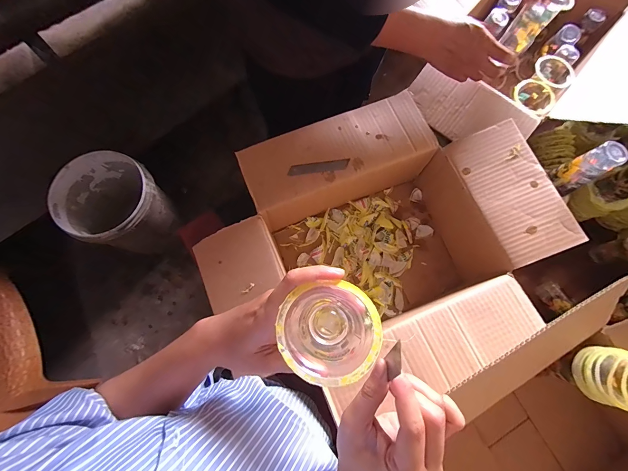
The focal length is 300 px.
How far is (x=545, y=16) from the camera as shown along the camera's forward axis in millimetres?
494

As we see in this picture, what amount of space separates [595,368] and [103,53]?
128.0 centimetres

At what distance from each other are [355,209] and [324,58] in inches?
11.93

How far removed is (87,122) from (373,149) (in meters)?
0.937

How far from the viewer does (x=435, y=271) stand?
1.896 feet

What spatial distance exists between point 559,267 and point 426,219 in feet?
0.942

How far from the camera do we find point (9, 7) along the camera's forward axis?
0.631 metres

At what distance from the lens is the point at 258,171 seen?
1.608 feet

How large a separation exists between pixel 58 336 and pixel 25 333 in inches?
11.32

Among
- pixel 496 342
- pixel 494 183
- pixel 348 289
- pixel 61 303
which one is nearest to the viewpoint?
pixel 348 289

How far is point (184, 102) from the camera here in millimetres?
1106

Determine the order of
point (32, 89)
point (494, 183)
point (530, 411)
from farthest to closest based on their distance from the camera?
point (32, 89) → point (530, 411) → point (494, 183)

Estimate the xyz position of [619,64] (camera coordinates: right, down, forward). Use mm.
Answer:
(550, -309, 539)

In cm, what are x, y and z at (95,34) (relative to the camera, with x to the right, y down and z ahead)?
(-59.0, -54.3, 80.9)

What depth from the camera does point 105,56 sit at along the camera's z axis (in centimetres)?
86.0

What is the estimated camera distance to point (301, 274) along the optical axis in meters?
0.218

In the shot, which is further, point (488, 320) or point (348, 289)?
point (488, 320)

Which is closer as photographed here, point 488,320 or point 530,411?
point 488,320

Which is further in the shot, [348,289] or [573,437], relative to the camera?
[573,437]

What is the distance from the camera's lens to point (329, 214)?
0.595 m

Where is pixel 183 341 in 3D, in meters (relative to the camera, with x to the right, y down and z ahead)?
(-0.119, 0.097, 0.274)

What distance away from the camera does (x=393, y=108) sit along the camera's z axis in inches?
20.74

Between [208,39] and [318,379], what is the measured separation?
120.9 cm
